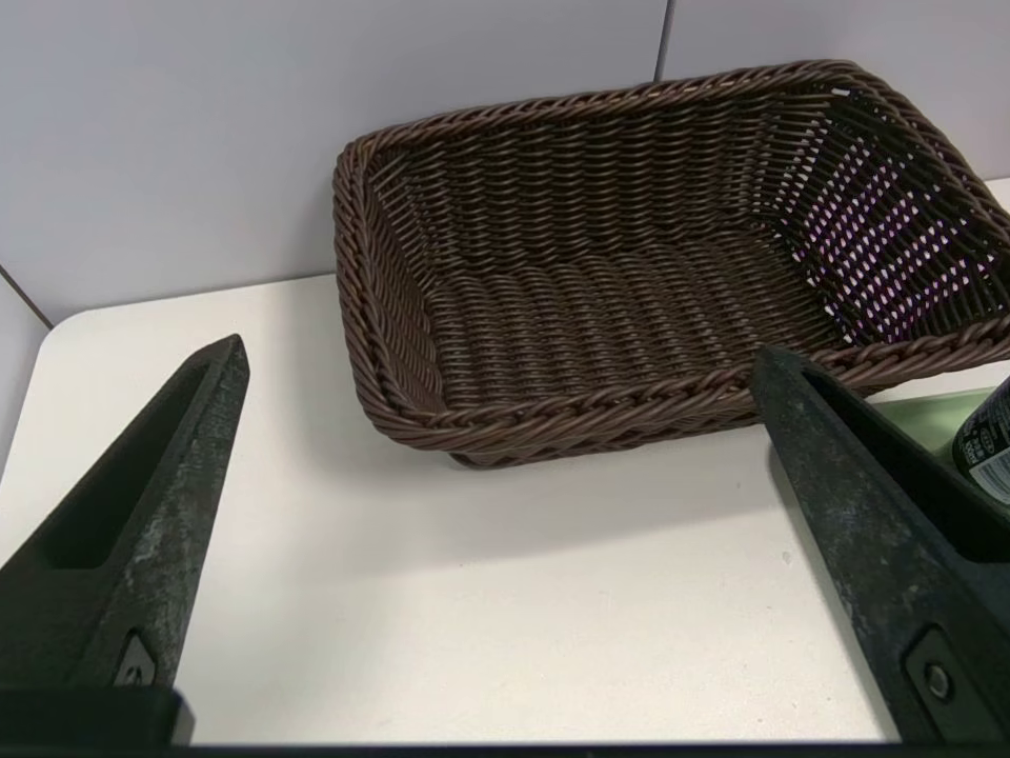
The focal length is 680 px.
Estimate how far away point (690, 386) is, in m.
0.27
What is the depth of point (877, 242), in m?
0.36
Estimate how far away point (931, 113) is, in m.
0.41
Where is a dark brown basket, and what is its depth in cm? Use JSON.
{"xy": [668, 264], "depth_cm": 41.8}
